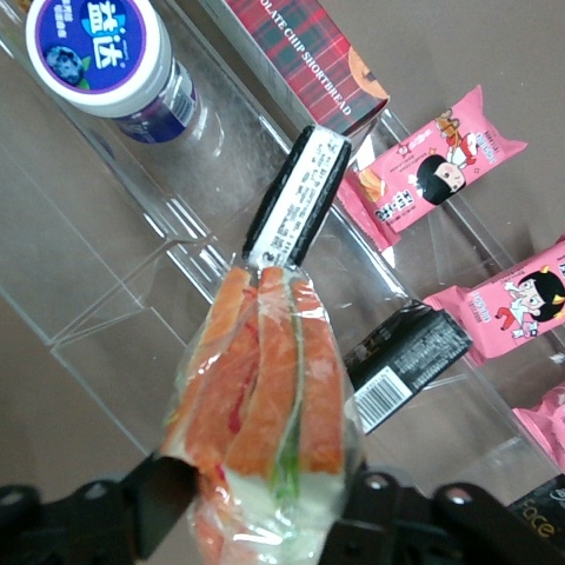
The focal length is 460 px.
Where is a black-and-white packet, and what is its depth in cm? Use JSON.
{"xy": [294, 198], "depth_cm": 21.6}
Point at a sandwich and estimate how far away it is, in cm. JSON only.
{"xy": [264, 407], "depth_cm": 13.5}
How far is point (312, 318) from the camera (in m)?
0.167
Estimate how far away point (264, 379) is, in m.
0.143
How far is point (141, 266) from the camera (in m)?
0.354
